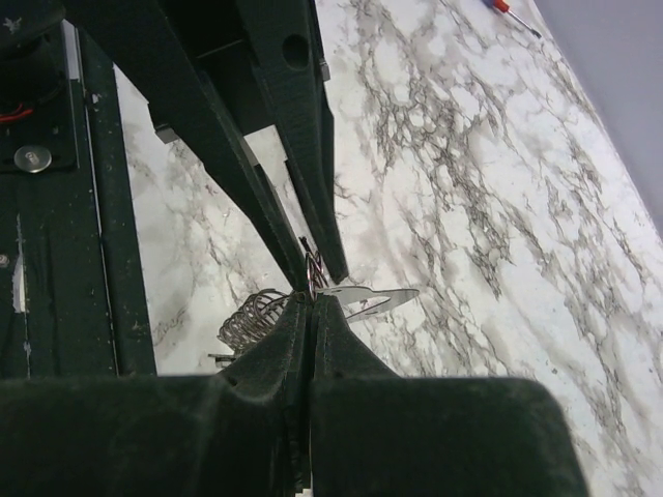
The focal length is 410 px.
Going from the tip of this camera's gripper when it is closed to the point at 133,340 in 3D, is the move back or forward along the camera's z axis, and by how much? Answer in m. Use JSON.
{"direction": "forward", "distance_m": 0.212}

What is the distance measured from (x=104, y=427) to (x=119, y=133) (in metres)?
0.468

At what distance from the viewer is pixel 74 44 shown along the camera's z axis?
44.4 centimetres

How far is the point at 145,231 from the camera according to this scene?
0.393 m

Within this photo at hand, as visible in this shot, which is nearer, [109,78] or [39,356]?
[39,356]

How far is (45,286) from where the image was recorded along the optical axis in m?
0.352

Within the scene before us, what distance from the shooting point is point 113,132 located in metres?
0.424

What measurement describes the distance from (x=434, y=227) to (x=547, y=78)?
38.4 centimetres

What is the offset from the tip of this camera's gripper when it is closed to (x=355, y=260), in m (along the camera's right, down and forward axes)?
(0.029, -0.010, 0.298)

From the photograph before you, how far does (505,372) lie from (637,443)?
18.7 cm

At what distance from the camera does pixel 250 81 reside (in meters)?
0.141

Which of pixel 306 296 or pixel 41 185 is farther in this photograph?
pixel 41 185

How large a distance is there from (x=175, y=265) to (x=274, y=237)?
0.922 ft

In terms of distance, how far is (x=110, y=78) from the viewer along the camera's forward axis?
0.443 meters

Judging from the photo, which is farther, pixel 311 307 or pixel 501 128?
pixel 501 128

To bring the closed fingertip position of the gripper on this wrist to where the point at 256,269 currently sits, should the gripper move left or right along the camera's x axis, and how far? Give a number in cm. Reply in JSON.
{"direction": "left", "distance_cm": 7.3}

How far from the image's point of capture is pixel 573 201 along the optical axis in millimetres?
577

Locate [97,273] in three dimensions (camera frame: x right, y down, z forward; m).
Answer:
(-0.218, 0.021, 0.370)

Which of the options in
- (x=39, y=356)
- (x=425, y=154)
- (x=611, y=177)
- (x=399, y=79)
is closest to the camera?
(x=39, y=356)

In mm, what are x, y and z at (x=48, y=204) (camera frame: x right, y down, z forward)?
(-268, -44, 375)

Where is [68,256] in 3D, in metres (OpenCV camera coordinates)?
(-0.243, 0.004, 0.367)

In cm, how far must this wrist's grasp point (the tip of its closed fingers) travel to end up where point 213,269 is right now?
27.5

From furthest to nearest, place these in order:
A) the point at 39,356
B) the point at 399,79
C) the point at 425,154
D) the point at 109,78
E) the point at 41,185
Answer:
the point at 399,79, the point at 425,154, the point at 109,78, the point at 41,185, the point at 39,356

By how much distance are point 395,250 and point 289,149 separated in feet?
1.134

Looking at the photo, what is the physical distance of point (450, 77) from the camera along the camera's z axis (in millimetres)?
594

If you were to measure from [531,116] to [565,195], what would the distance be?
135mm

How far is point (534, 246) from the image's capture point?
526 millimetres
